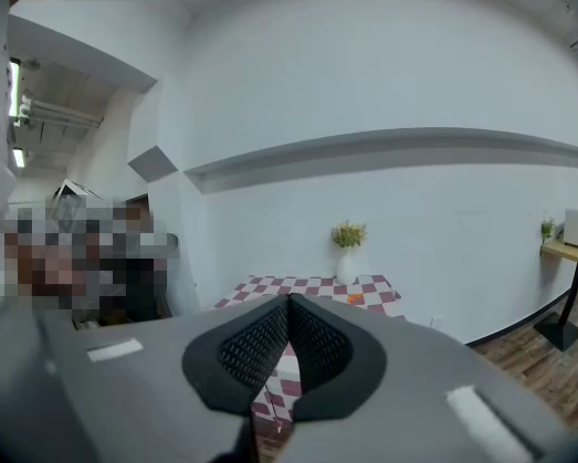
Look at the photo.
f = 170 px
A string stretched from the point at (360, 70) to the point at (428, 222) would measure 0.86 m.
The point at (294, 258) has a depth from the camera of 0.98 m.
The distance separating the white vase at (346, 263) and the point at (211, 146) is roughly 0.96 m.
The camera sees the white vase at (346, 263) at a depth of 0.80 m.
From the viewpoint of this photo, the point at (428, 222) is 0.74 m away.
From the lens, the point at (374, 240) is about 0.84 m away.
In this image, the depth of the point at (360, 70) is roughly 0.55 m.
